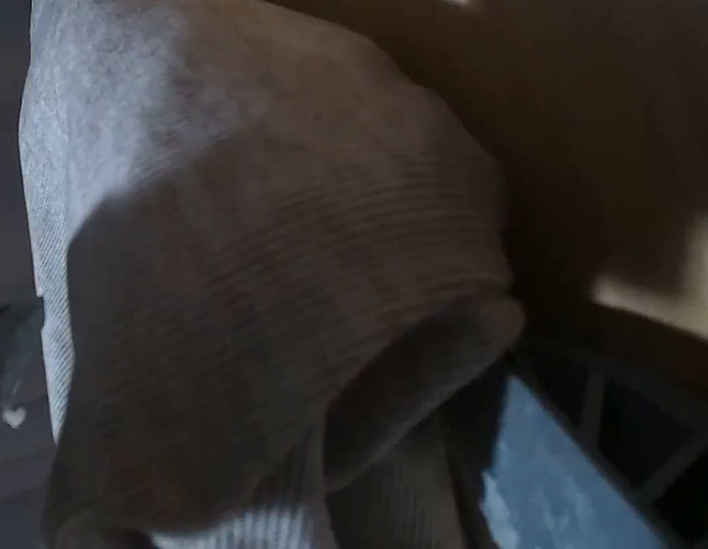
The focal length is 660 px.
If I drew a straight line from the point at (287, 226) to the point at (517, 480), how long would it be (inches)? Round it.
It comes to 2 in.
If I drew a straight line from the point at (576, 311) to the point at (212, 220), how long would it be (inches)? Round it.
It comes to 2 in.
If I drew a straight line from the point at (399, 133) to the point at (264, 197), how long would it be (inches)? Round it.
It comes to 1 in.
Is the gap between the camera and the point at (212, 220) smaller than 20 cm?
yep
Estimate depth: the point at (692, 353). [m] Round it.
I'd say 0.09 m.
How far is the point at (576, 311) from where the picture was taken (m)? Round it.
Roughly 0.10 m.
